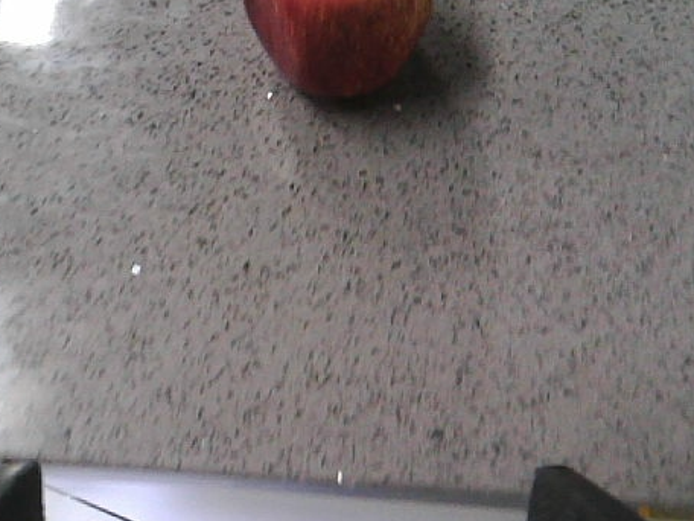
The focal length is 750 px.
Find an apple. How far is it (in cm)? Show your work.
Position in the image: (340, 41)
Edge pixels: (262, 42), (416, 42)
Apparent size = 416 - 262 = 154 px
Real size ≈ 5.7 cm
Distance = focal length * real size / apparent size = 750 * 5.7 / 154 = 27.8 cm
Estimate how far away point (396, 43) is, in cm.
27.5
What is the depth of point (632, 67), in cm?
31.3
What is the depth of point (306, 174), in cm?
29.1
